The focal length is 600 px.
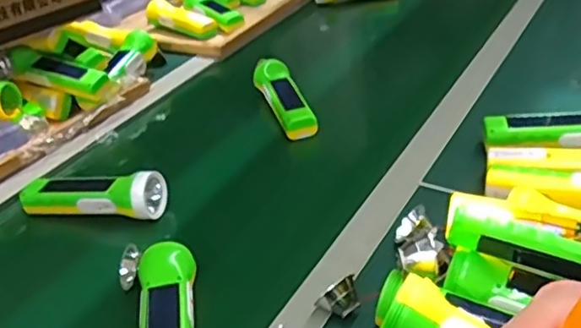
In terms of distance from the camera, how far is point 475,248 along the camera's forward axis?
19.19 inches

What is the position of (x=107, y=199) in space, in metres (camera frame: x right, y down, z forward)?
(-0.202, 0.040, 0.662)

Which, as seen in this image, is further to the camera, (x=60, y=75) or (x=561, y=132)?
(x=60, y=75)

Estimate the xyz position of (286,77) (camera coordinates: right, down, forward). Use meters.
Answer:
(-0.006, -0.126, 0.869)

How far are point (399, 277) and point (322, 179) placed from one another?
484mm

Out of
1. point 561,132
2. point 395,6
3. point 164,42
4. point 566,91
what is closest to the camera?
point 561,132

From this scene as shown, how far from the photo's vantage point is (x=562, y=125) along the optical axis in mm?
675

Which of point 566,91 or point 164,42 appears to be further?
point 164,42

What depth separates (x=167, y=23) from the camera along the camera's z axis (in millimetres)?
1150

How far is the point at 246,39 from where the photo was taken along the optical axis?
3.552 feet

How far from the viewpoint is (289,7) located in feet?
3.935

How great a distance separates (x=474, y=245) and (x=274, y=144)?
516 mm

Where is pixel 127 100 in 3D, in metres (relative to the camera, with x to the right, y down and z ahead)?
(-0.246, -0.096, 0.898)

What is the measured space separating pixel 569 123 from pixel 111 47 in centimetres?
71.9

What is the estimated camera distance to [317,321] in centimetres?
50.9

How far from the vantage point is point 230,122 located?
0.983 meters

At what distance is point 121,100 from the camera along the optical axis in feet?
2.911

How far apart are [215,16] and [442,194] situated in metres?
0.662

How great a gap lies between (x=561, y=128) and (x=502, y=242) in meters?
0.255

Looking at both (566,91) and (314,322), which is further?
(566,91)

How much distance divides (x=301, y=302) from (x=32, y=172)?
45.0 cm

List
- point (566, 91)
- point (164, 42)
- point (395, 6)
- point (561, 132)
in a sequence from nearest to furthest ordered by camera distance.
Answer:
point (561, 132) → point (566, 91) → point (164, 42) → point (395, 6)

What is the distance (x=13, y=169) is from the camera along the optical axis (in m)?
0.774
